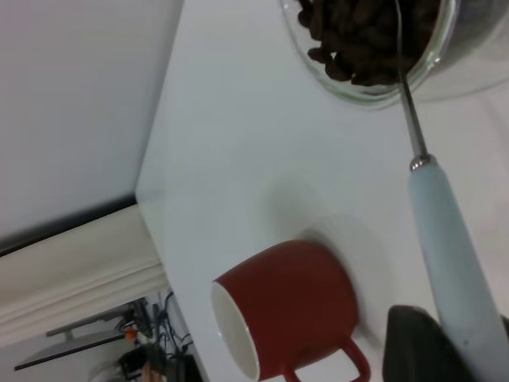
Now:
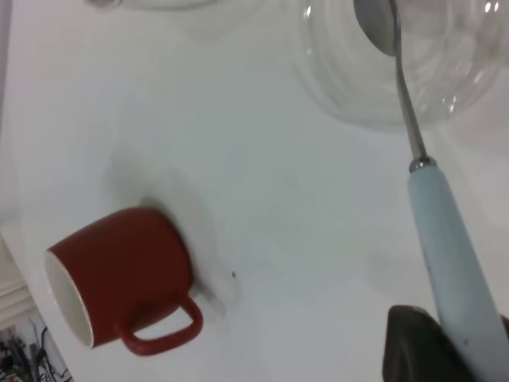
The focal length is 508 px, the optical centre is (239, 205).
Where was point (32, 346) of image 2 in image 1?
[154, 306]
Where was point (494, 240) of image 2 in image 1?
out of view
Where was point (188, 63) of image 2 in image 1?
[391, 111]
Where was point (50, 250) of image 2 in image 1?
[218, 280]
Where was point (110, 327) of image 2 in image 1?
[275, 368]
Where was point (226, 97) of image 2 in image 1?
[437, 157]
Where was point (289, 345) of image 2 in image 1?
out of view
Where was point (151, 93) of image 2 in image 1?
[335, 131]
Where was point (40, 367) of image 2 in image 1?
[161, 326]
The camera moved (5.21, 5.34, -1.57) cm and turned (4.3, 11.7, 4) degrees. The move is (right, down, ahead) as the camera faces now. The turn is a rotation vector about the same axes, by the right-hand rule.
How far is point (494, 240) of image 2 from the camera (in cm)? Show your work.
Match in image 1: out of view, so can't triangulate
Estimated depth ≈ 20.0 cm
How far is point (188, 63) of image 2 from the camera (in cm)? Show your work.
Match in image 1: (391, 111)
Lens distortion: small
Corrected for the turn = (391, 111) rotated by (-4.3, -11.7, -4) degrees = (277, 146)
Shift in x = 277 - 188 = 89 px
Pixels from centre = 277 - 239 = 38 px
Depth = (focal length · move right - pixels from centre · move ahead) / shift = (508 · 5.21 - 38 · (-1.57)) / 89 = (2646.68 - (-59.66)) / 89 = 2706.34 / 89 = 30.4 cm
